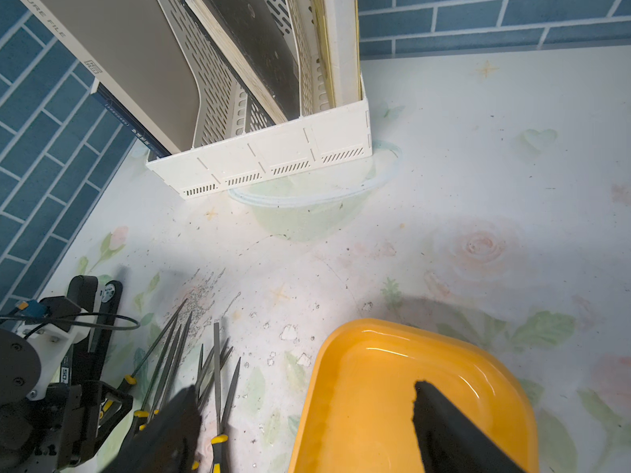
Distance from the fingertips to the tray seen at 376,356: 9 inches.
